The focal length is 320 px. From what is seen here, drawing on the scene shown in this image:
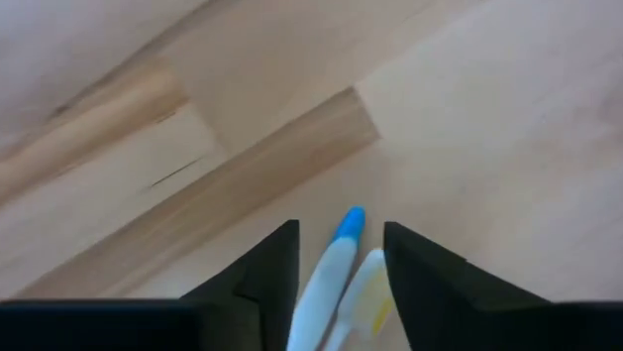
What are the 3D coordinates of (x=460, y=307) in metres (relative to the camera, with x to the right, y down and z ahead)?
(0.029, 0.025, 0.061)

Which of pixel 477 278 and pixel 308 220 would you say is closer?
pixel 477 278

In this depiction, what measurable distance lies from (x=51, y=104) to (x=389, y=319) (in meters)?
0.149

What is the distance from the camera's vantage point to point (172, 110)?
113 millimetres

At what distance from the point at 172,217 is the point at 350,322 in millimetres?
79

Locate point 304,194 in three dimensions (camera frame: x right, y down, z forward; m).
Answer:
(-0.003, 0.007, 0.121)

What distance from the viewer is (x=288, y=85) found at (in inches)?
4.51

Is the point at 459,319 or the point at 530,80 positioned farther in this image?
the point at 530,80

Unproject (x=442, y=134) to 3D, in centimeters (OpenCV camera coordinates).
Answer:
(5.0, -1.6, 12.1)

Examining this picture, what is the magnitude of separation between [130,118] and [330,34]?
7.6 centimetres

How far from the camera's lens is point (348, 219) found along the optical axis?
0.121 m

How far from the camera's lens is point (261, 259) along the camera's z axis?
76 mm

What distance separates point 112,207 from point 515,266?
161mm

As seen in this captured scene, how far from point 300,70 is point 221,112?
0.104 feet

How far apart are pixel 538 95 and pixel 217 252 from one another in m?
0.137

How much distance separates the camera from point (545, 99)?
122 millimetres

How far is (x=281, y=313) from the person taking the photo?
0.252 ft

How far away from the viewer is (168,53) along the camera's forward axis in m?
0.110

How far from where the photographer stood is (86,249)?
0.390 feet

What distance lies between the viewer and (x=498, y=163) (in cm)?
12.5

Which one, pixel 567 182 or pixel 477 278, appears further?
pixel 567 182
